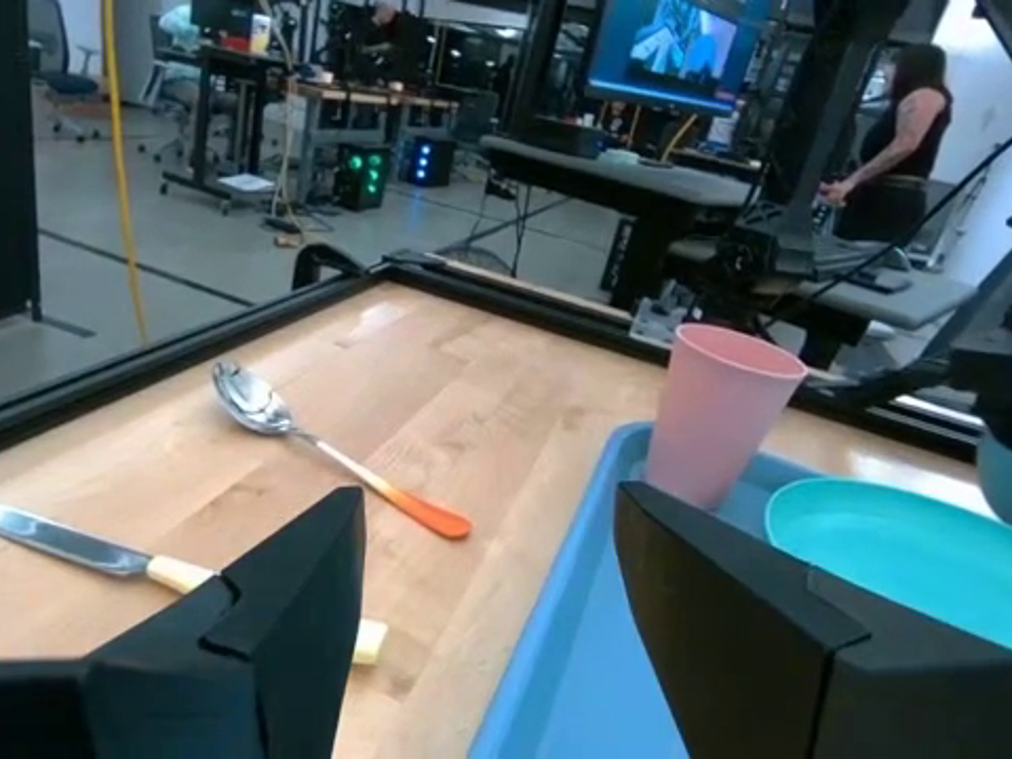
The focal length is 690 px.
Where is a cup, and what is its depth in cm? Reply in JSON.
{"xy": [732, 380], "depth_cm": 40.6}
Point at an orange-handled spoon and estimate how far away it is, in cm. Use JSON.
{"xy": [254, 403], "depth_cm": 43.8}
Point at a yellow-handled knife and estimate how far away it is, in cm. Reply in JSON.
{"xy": [47, 536], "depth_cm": 30.6}
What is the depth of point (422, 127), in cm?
451.9
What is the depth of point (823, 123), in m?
0.621
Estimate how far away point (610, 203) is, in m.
1.165
